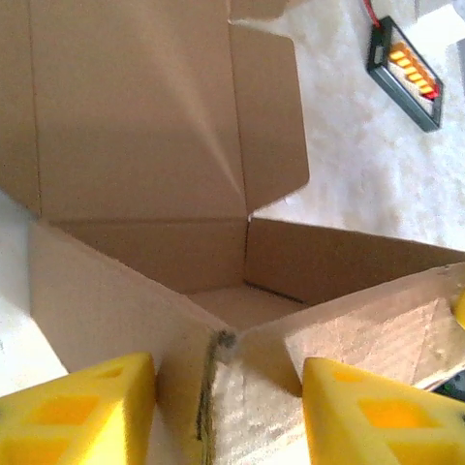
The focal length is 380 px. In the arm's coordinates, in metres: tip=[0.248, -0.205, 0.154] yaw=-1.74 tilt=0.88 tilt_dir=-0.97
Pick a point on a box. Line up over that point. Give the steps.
Box: pixel (139, 123)
Where the gripper would land: (228, 374)
Offset right in the picture: about 0.042 m (measured parallel to the ground, though from here the point appears left of the landing spot)
Offset up in the picture: about 0.118 m
Picture right, in the arm's axes = (cos(yaw), sin(yaw)) = (cos(-1.74), sin(-1.74)) = (-0.168, -0.986)
Picture up, in the arm's axes = (-sin(yaw), cos(yaw)) = (0.986, -0.168)
Move = offset right * picture right + offset up * picture up = 0.042 * (-0.168, -0.986) + 0.118 * (0.986, -0.168) = (0.109, -0.061) m
New position = tip + move = (0.248, -0.205) + (0.109, -0.061) = (0.357, -0.266) m
Distance to move = sqrt(0.109^2 + (-0.061)^2) = 0.125 m
Lined up to begin with (within 0.02 m)? 0.125 >= 0.02, so no
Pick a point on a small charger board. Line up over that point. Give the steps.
Small charger board: pixel (396, 65)
Where the gripper would land: (228, 374)
Offset right in the picture: about 0.333 m
Offset up in the picture: about 0.256 m
Picture right, in the arm's axes = (cos(yaw), sin(yaw)) = (cos(-1.74), sin(-1.74)) = (-0.168, -0.986)
Picture up, in the arm's axes = (-sin(yaw), cos(yaw)) = (0.986, -0.168)
Move = offset right * picture right + offset up * picture up = 0.333 * (-0.168, -0.986) + 0.256 * (0.986, -0.168) = (0.196, -0.371) m
New position = tip + move = (0.248, -0.205) + (0.196, -0.371) = (0.444, -0.576) m
Distance to move = sqrt(0.196^2 + (-0.371)^2) = 0.420 m
Lined up to begin with (within 0.02 m)? 0.420 >= 0.02, so no
